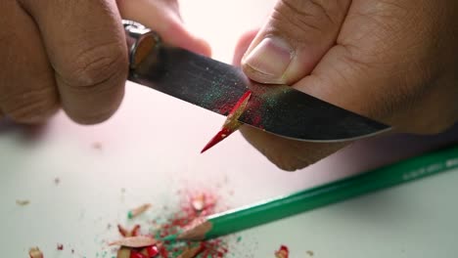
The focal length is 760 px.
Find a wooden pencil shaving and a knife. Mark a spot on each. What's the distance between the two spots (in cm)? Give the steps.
Wooden pencil shaving: at (135, 241), depth ≈ 24.1 cm
Knife: at (232, 87), depth ≈ 22.4 cm
Gap in the image plane ≈ 5.7 cm
Depth gap = 24.1 − 22.4 = 1.7 cm
Distance = √(gap in the image plane² + depth gap²) = √(5.7² + 1.7²) = 5.9 cm
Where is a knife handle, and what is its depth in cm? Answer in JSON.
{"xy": [140, 42], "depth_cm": 24.1}
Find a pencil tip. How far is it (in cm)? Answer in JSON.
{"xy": [216, 140], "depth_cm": 22.1}
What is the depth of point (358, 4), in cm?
23.1
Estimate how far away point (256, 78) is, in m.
0.224
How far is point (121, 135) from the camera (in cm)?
28.0
